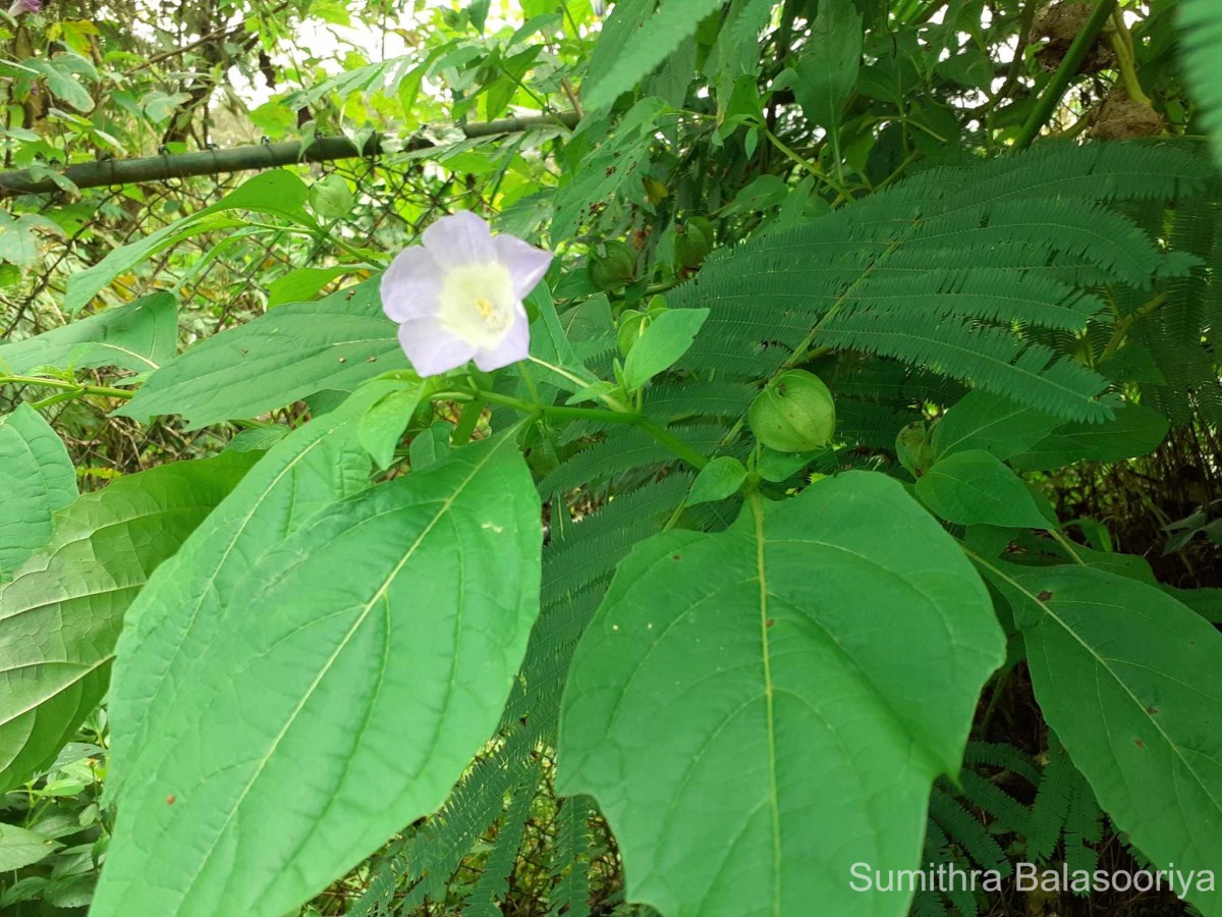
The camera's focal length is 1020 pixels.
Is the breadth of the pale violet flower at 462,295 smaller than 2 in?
yes
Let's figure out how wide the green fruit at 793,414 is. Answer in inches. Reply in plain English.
The width across the green fruit at 793,414 works out to 0.8 in.
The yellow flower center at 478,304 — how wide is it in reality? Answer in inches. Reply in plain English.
The yellow flower center at 478,304 has a width of 0.7 in.
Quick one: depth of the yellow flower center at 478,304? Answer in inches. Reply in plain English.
The camera depth at the yellow flower center at 478,304 is 9.5 in.
